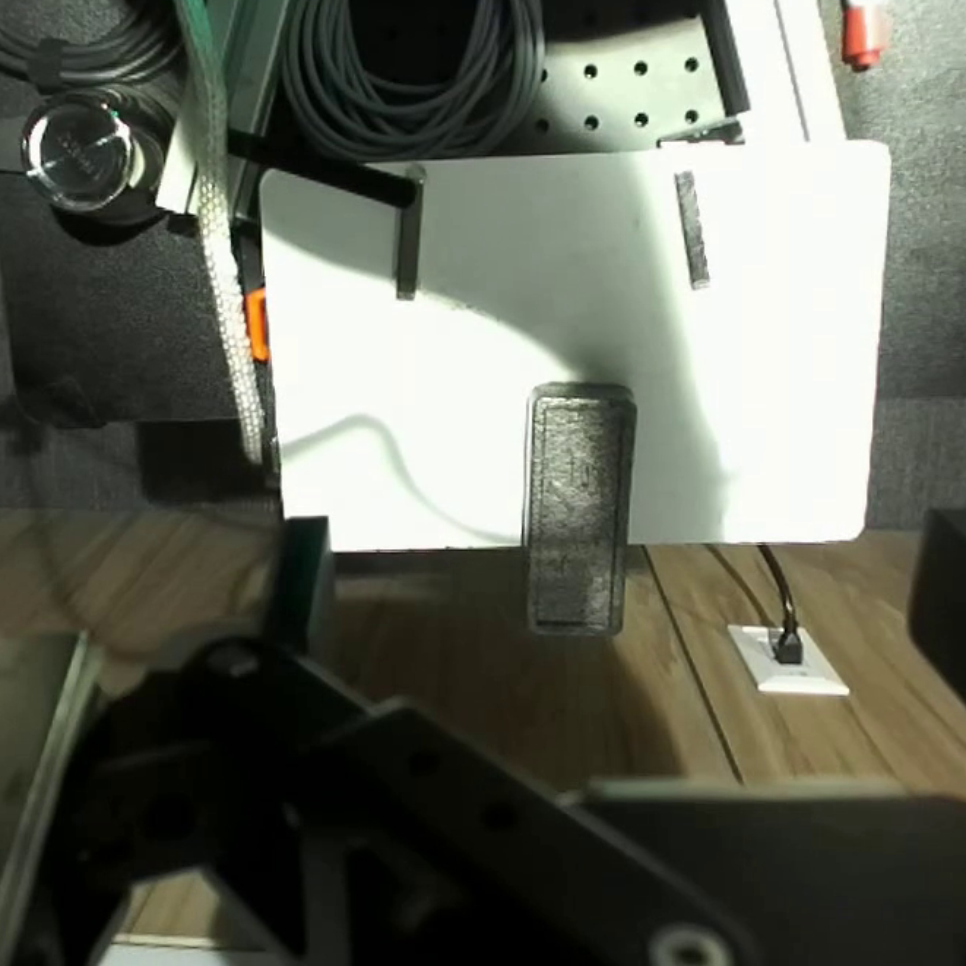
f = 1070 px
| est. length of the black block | 5.2 in |
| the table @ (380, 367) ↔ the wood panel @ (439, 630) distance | 26.7 in |
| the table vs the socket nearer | the table |
